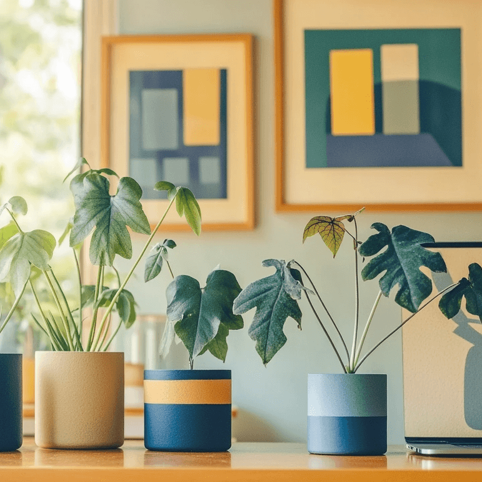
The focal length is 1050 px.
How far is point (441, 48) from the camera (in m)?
1.486
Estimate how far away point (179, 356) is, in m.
1.480
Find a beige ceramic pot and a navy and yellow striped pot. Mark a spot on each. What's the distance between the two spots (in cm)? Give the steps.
Beige ceramic pot: pixel (79, 400), depth: about 122.9 cm
Navy and yellow striped pot: pixel (188, 410), depth: about 122.3 cm
Offset in the image plane: about 12.9 cm
Depth offset = 122.9 - 122.3 = 0.6 cm
Total distance = sqrt(offset in the image plane^2 + depth offset^2) = sqrt(12.9^2 + 0.6^2) = 12.9 cm
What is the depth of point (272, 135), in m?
1.500
